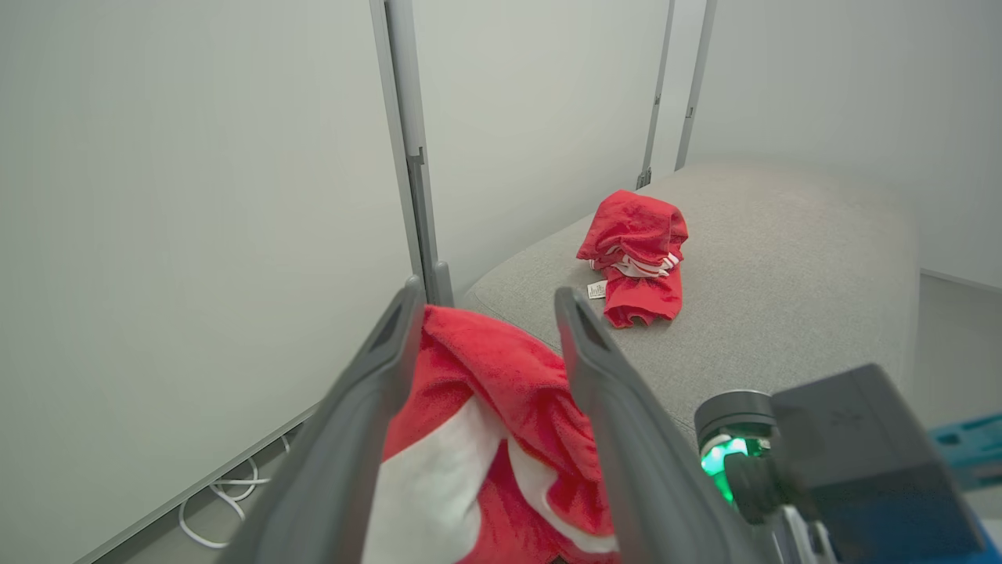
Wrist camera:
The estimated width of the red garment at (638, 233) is 0.136 m.
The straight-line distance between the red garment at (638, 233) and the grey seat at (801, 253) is 0.321 m.
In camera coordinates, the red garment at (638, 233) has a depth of 0.479 m.
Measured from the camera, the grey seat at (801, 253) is 0.589 m away.
